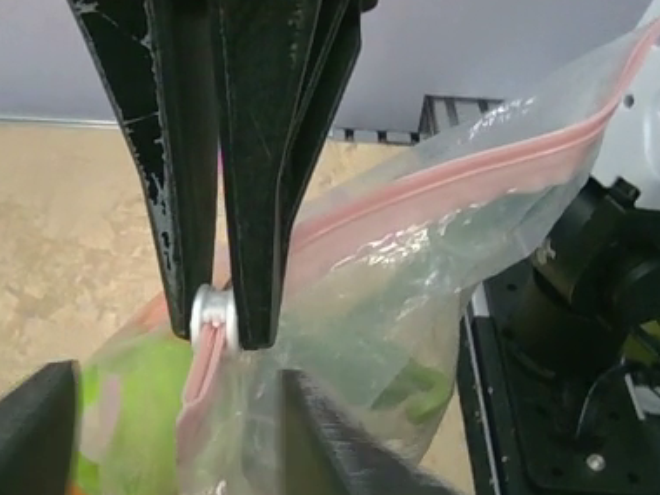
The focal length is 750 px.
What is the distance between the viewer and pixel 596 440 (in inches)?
17.60

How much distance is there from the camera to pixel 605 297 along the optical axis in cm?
39.9

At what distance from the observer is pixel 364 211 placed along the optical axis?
19.9 cm

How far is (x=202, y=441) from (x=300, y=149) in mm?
67

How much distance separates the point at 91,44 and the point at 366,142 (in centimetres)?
58.0

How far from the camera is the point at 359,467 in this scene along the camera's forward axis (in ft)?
0.309

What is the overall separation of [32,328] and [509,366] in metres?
0.305

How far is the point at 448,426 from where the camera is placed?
457mm

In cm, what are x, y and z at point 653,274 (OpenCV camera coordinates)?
(15.3, 1.3, 38.7)

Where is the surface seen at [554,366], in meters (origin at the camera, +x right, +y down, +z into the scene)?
(0.128, 0.070, 0.462)

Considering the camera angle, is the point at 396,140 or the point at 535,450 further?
the point at 396,140

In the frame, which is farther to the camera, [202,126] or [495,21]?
[495,21]

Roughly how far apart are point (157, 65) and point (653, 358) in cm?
45.0

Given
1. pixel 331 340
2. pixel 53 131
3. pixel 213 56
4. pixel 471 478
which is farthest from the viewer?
pixel 53 131

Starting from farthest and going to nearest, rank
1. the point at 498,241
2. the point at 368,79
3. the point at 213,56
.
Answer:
the point at 368,79 → the point at 498,241 → the point at 213,56

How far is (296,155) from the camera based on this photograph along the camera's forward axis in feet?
0.548

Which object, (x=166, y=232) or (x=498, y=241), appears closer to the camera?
(x=166, y=232)

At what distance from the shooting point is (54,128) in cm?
64.3

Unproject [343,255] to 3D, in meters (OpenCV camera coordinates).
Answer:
(0.003, 0.002, 0.196)

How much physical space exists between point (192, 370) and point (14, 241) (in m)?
0.436

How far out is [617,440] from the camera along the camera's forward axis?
1.475 ft

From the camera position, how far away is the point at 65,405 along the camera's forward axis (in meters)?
0.128

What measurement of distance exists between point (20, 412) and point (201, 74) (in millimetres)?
67
